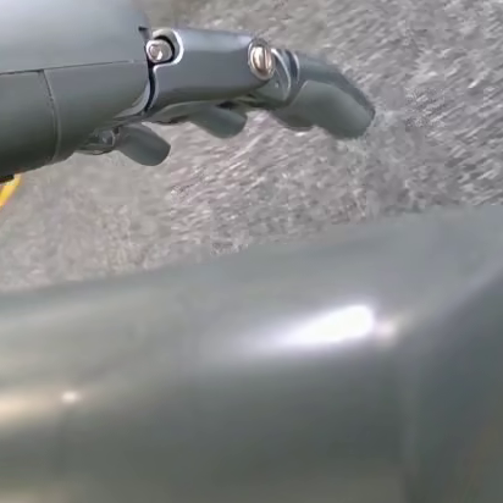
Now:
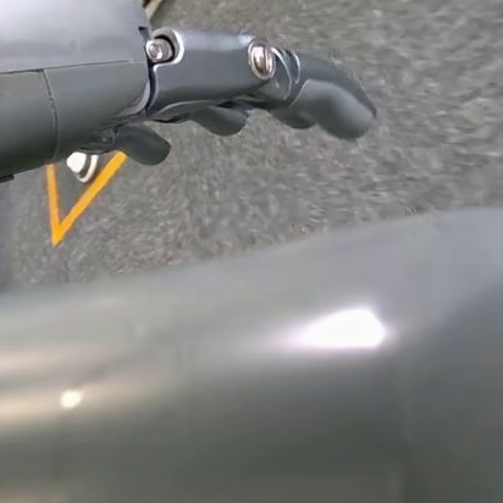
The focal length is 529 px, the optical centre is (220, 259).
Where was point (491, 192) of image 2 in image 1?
[494, 176]
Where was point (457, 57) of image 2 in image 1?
[465, 35]
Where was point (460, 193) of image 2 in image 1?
[462, 175]
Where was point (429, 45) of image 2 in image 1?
[437, 21]
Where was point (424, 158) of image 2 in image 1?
[426, 138]
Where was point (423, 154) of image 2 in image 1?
[425, 134]
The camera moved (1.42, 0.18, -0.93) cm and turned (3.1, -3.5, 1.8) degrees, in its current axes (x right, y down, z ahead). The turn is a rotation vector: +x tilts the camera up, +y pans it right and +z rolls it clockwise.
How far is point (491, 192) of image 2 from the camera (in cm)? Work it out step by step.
Match in image 1: (494, 176)
Lens distortion: small
With the camera's turn undone = (494, 176) rotated by (-3.1, 3.5, -1.8) degrees = (532, 193)
Parallax in x = 532 - 491 = 41 px
Pixels from centre = 532 - 220 = 312 px
Depth = (focal length · move right - pixels from centre · move ahead) / parallax = (529 · 1.42 - 312 · (-0.93)) / 41 = (751.18 - (-290.16)) / 41 = 1041.34 / 41 = 25.4 cm
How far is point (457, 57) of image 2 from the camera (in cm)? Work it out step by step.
Match in image 1: (465, 35)
Lens distortion: small
With the camera's turn undone = (465, 35) rotated by (-3.1, 3.5, -1.8) degrees = (493, 54)
Parallax in x = 493 - 457 = 36 px
Pixels from centre = 493 - 220 = 273 px
Depth = (focal length · move right - pixels from centre · move ahead) / parallax = (529 · 1.42 - 273 · (-0.93)) / 36 = (751.18 - (-253.89)) / 36 = 1005.07 / 36 = 27.9 cm
